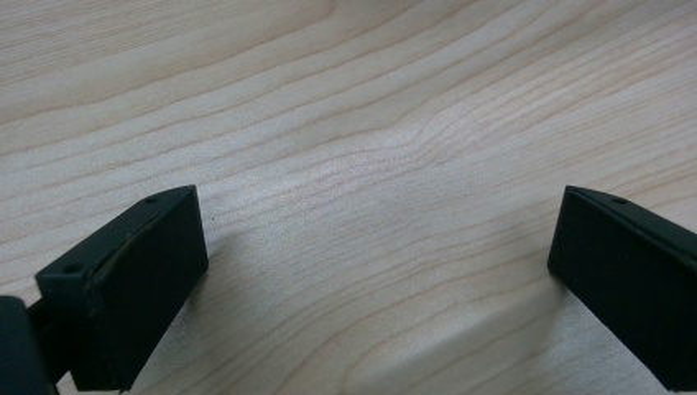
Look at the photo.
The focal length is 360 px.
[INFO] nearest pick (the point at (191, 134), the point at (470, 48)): point at (191, 134)
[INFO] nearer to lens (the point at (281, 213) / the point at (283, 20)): point at (281, 213)
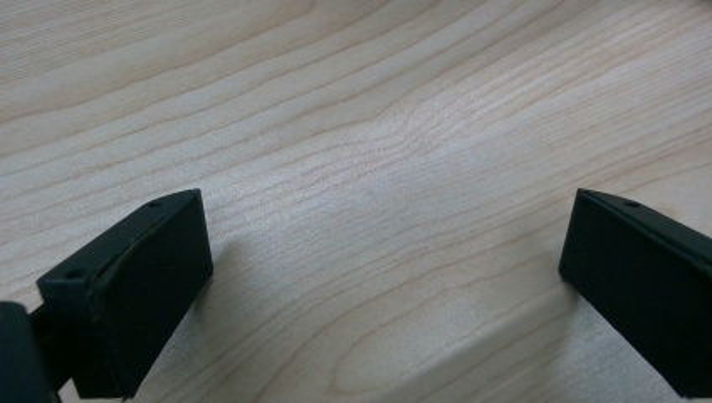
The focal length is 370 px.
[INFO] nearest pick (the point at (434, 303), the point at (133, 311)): point at (133, 311)
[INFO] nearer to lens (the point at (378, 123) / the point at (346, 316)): point at (346, 316)
